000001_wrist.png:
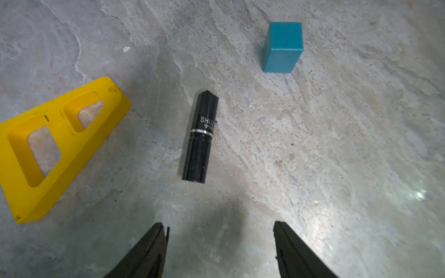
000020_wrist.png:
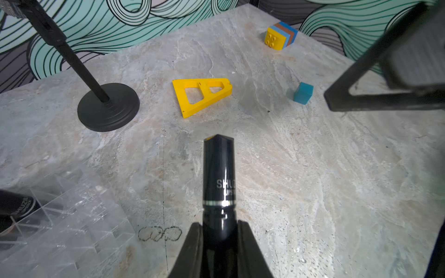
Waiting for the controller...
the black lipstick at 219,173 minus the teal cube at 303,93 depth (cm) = -26
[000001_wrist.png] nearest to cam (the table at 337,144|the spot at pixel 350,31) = table at 337,144
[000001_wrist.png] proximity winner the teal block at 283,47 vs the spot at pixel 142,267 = spot at pixel 142,267
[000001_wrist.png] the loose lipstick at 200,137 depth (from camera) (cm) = 13
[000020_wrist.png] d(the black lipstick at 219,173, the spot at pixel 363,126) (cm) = 41
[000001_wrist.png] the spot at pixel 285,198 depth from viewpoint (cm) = 13
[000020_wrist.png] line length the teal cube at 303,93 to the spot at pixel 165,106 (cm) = 31
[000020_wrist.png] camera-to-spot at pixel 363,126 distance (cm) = 34
